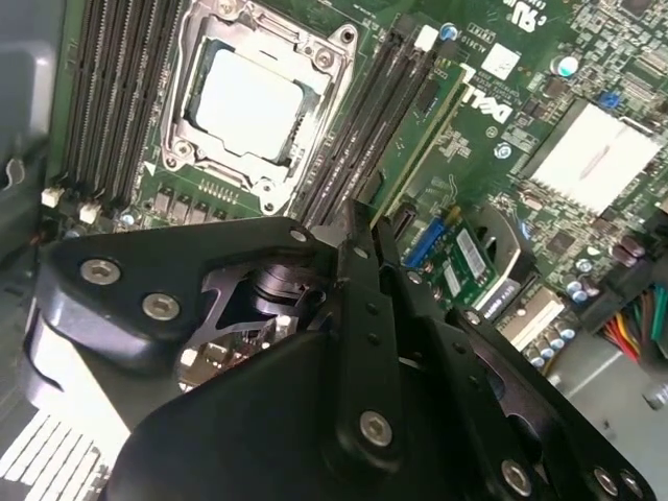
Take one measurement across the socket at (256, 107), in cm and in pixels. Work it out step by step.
True size ≈ 7.9 cm
Edges: (168, 87), (330, 124)
Size in the image = sqrt((330 - 168)^2 + (124 - 87)^2) = 166 px
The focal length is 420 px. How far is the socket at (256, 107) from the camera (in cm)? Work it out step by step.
Depth = focal length * true size / size in the image = 420 * 7.9 / 166 = 20.0 cm
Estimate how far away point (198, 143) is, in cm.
20.5
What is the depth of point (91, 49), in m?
0.190
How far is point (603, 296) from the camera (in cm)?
23.1
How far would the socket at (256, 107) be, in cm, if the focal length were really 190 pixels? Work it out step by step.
Depth = focal length * true size / size in the image = 190 * 7.9 / 166 = 9.0 cm
